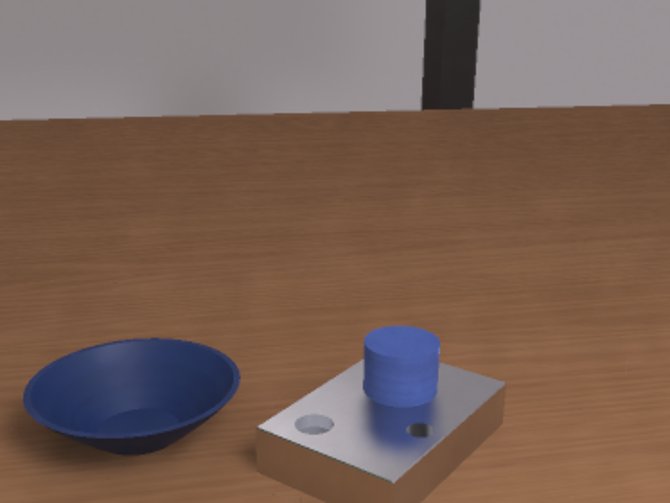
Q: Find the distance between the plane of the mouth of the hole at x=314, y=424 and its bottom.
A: 0.6 centimetres
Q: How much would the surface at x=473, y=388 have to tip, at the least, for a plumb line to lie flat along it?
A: 90 deg
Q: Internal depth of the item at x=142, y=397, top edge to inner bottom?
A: 2.4 centimetres
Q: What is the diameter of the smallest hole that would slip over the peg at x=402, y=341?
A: 3.4 centimetres
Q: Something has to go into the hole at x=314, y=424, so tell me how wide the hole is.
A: 1.7 centimetres
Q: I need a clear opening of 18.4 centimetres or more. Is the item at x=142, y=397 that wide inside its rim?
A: no
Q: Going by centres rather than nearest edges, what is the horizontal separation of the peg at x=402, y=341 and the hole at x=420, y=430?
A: 3.7 centimetres
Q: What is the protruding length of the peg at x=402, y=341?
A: 2.4 centimetres
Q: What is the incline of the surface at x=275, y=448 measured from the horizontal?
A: 89 deg
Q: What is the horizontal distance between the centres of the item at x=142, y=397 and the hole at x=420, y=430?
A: 13.2 centimetres
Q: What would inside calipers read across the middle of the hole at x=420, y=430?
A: 1.2 centimetres
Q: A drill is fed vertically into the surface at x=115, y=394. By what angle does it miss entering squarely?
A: 41 deg
